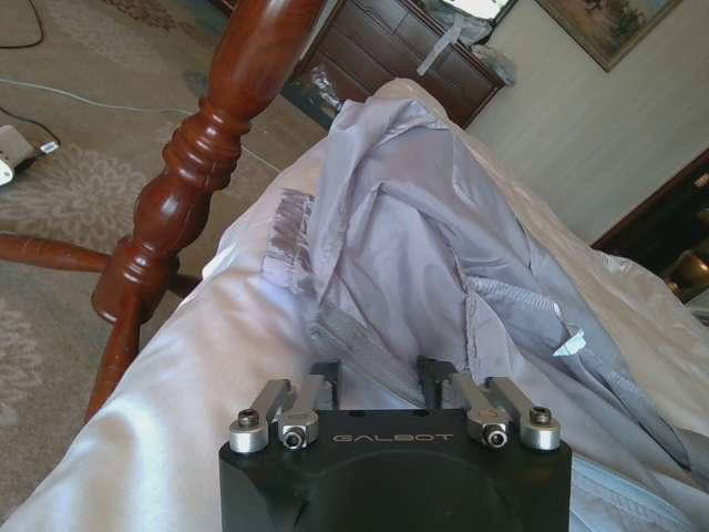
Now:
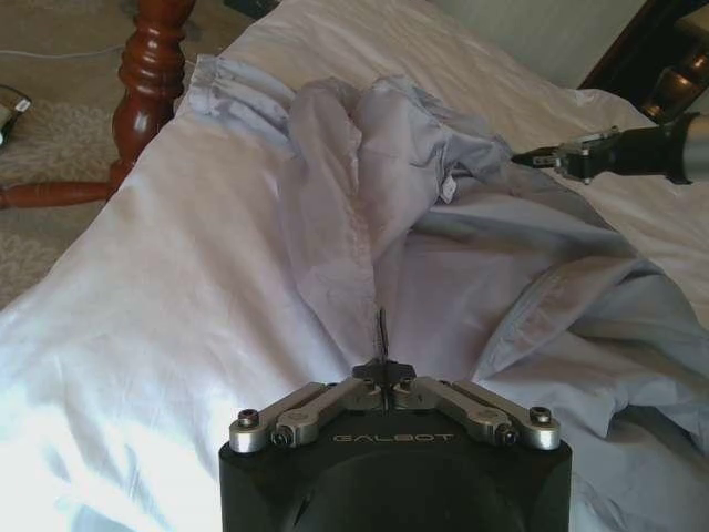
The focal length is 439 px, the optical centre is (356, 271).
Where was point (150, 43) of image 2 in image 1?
[208, 129]
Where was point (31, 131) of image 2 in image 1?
[49, 173]
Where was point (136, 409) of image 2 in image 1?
out of view
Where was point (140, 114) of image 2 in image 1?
[172, 197]
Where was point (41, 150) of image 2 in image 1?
[51, 195]
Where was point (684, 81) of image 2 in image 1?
[703, 267]
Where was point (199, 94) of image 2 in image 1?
[282, 256]
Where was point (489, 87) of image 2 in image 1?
[548, 247]
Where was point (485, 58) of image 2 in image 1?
[535, 210]
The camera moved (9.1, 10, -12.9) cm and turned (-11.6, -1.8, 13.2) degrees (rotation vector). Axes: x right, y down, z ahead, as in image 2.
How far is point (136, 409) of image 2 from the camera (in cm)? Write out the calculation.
In image 1: out of view, so can't triangulate
Depth by eye ≈ 19.6 cm
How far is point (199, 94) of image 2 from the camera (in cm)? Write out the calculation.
In image 1: (282, 256)
Lens distortion: small
Corrected for the turn = (282, 256) rotated by (11.6, 1.8, -13.2) degrees = (283, 183)
Disparity in y = 183 - 94 = 89 px
Pixels from centre = 183 - 271 = -88 px
Depth = (focal length * move down - pixels from centre * move ahead) / disparity = (439 * 10 - (-88) * (-12.9)) / 89 = (4390 - 1135.2) / 89 = 3254.8 / 89 = 36.6 cm
